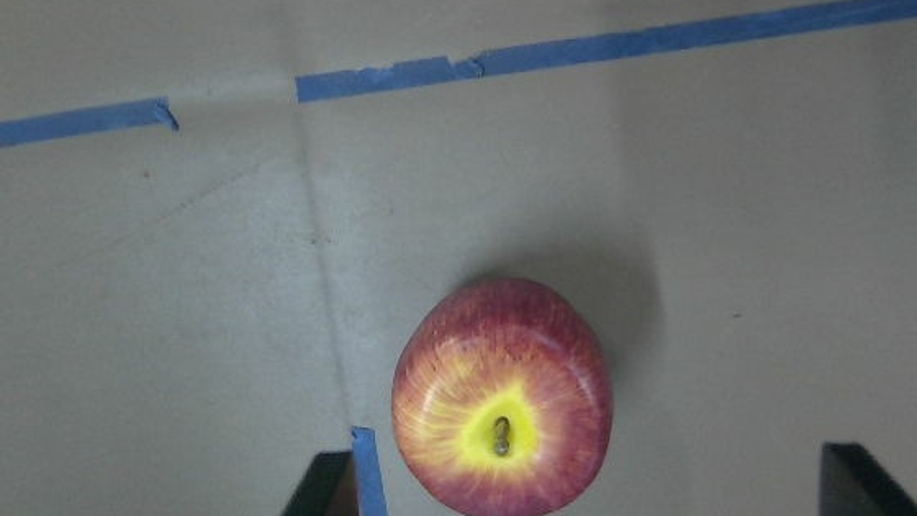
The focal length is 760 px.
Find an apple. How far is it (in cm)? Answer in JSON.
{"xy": [500, 382], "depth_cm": 24.0}
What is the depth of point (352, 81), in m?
0.29
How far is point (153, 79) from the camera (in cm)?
29.4
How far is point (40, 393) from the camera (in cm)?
31.1
